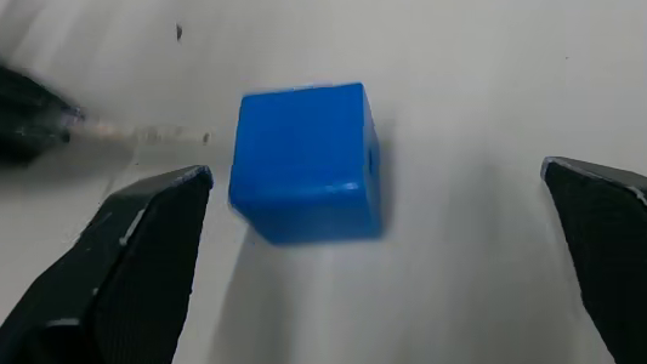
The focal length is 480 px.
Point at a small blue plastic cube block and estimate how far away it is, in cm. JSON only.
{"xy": [304, 175], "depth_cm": 9.7}
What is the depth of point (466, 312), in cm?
9.9
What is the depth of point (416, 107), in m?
0.128
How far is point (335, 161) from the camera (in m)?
0.097
